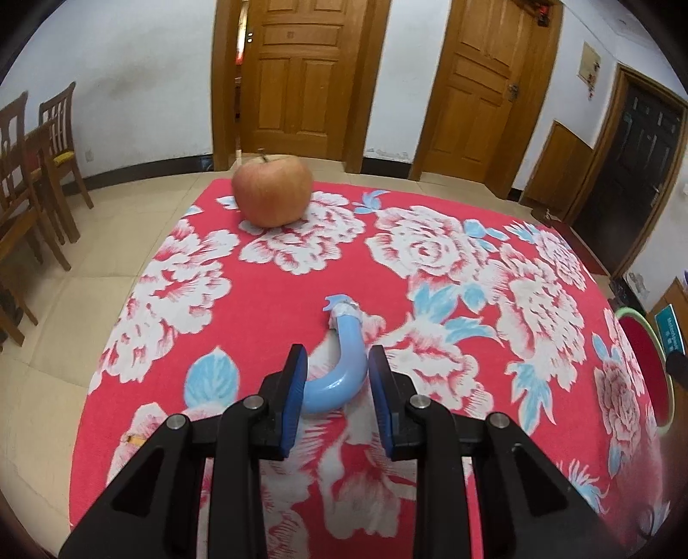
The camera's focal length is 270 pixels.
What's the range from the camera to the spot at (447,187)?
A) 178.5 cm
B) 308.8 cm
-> A
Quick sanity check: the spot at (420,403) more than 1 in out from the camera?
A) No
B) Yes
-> B
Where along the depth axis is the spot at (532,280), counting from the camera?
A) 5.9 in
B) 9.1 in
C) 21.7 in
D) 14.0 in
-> B
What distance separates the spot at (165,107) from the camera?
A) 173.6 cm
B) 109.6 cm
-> B
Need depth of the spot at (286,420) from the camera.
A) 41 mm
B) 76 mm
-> B
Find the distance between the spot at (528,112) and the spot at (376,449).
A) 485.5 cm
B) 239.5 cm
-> B
